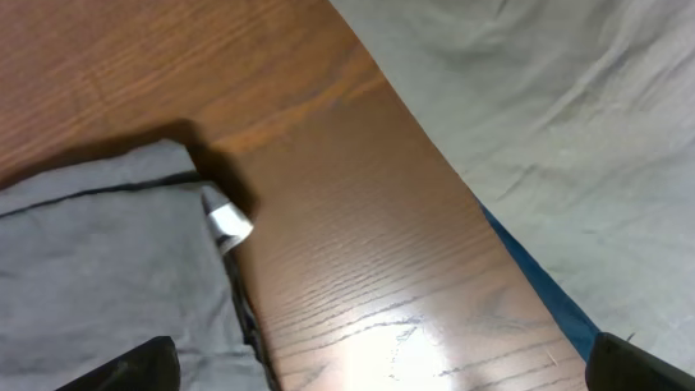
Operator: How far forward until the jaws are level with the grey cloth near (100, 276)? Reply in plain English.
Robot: Something like 22.2 cm.
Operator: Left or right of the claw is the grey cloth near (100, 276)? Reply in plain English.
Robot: From what I can see, left.
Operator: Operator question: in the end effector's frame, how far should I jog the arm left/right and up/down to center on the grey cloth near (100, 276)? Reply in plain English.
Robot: Move 23.8 cm to the left and 12.0 cm down.
